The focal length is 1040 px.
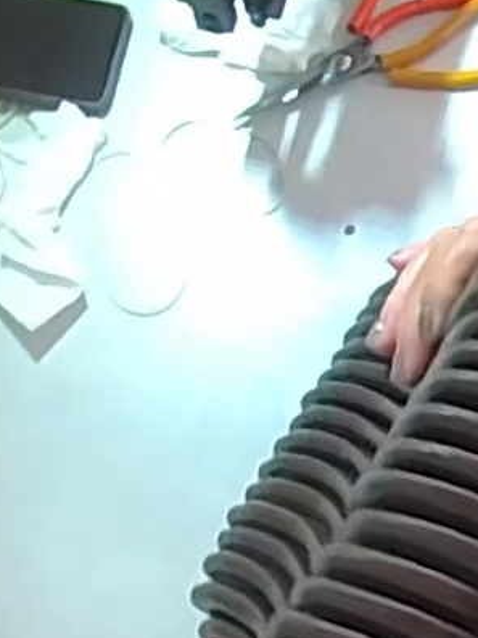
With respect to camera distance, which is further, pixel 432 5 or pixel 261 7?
pixel 432 5

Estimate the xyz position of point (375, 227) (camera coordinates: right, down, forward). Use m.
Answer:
(0.078, -0.052, 0.590)

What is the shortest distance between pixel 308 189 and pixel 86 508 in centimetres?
21.1

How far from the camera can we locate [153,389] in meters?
0.578

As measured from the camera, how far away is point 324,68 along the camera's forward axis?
61.7cm

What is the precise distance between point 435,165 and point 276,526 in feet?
0.925

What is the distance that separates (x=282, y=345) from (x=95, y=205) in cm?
13.8

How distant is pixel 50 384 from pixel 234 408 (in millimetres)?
100

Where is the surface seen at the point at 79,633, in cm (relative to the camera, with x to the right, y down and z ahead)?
(-7.6, 15.2, 54.6)

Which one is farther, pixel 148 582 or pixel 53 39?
pixel 53 39

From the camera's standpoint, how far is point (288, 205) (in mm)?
603

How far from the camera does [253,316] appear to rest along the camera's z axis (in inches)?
23.02

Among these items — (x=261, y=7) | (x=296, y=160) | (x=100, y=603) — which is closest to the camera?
(x=261, y=7)

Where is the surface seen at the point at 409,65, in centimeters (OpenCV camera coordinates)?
(10.3, -15.3, 61.3)

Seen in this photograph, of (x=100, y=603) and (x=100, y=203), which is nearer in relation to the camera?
(x=100, y=603)

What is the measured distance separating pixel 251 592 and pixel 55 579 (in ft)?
0.661

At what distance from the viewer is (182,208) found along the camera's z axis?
0.609 metres

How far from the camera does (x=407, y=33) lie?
61.7 centimetres

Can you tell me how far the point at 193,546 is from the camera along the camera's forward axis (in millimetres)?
556

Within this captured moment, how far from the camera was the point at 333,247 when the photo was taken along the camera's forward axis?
590mm

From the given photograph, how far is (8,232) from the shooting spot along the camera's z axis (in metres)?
0.606

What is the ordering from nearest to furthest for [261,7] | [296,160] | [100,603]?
[261,7] → [100,603] → [296,160]

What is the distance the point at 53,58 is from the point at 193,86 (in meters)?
0.088
